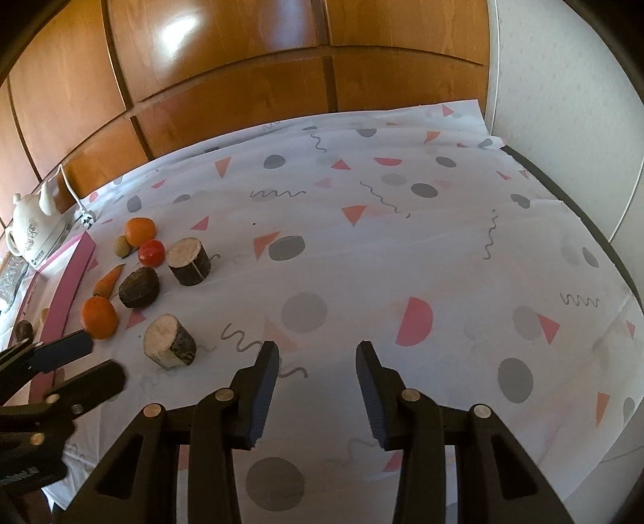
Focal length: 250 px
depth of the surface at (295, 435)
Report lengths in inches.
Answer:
4.3 inches
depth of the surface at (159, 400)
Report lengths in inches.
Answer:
4.9 inches
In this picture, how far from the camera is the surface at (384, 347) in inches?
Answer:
5.4 inches
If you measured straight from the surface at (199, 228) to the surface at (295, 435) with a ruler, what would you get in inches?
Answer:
8.8 inches
